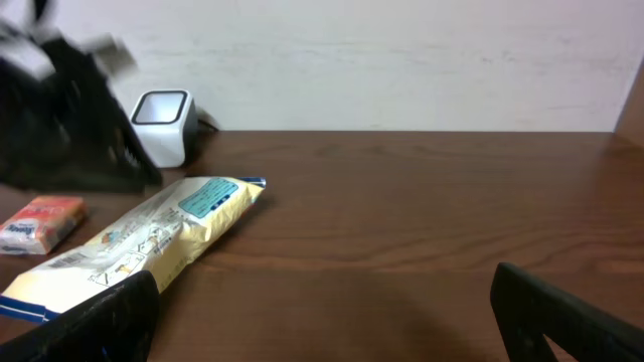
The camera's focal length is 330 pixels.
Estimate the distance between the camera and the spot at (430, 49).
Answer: 53.6cm
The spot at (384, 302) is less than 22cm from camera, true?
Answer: no
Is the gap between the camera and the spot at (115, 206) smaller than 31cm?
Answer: no
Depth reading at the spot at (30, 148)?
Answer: 20.6cm
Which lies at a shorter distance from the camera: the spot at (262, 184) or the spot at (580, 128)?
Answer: the spot at (262, 184)
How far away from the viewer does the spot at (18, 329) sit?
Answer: 26.2cm
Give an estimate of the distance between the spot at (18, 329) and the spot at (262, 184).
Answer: 24.1cm
